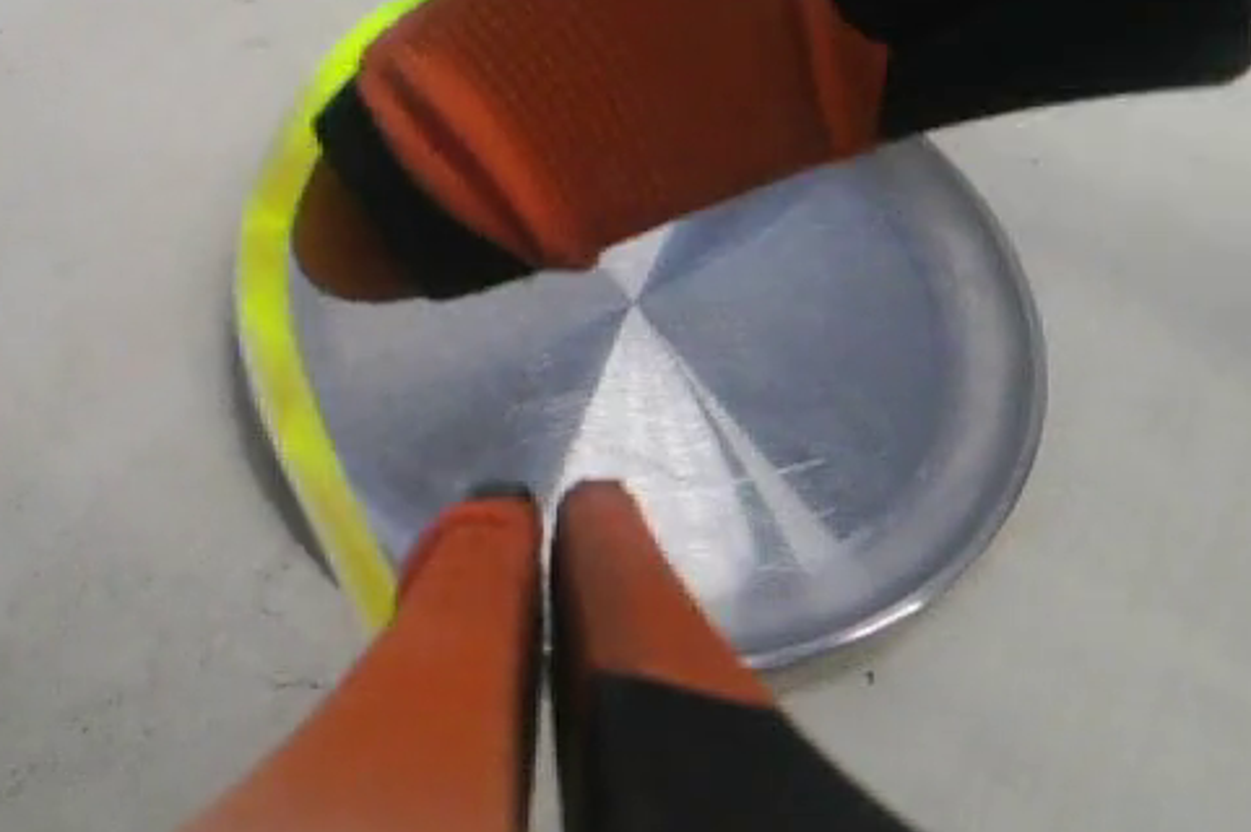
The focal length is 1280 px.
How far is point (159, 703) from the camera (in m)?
0.345
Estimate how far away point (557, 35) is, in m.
0.171
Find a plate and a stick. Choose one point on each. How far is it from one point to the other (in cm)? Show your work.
Plate: at (885, 396), depth: about 42.1 cm
Stick: at (250, 282), depth: about 42.0 cm
Offset across the image: about 21.2 cm
Depth offset = 42.1 - 42.0 = 0.1 cm
Total distance = sqrt(offset across the image^2 + depth offset^2) = sqrt(21.2^2 + 0.1^2) = 21.2 cm
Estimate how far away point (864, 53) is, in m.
0.161
